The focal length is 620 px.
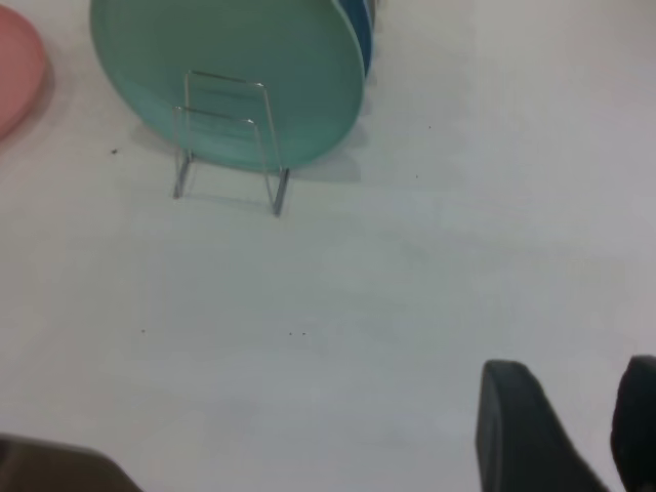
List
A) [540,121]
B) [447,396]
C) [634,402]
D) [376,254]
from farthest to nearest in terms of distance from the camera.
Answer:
[540,121] > [376,254] > [447,396] > [634,402]

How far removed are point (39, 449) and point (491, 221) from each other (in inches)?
14.69

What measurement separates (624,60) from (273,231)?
0.399 metres

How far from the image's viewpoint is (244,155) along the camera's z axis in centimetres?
51.7

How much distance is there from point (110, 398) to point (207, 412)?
67mm

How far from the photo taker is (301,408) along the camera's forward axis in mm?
429

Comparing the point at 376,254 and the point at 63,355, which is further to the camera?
the point at 376,254

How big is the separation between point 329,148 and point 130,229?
171 millimetres

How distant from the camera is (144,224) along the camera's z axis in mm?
501

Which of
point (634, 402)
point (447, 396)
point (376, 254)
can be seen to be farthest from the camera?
point (376, 254)

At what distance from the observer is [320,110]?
46.5cm

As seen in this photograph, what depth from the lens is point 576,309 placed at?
477 mm

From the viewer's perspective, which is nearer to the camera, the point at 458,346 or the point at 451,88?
the point at 458,346

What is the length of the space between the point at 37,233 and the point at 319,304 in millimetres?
229

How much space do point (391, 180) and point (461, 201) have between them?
0.062 m

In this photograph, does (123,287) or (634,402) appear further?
(123,287)

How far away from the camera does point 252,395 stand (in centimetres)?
43.2

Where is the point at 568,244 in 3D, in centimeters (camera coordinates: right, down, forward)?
(19.8, -0.5, 50.7)

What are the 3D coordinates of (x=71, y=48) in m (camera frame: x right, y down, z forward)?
(-0.239, -0.193, 0.600)

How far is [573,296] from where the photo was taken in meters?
0.482

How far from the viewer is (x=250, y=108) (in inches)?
18.79

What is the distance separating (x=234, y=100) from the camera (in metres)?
0.475

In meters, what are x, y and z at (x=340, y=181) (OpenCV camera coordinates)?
(0.016, -0.059, 0.532)
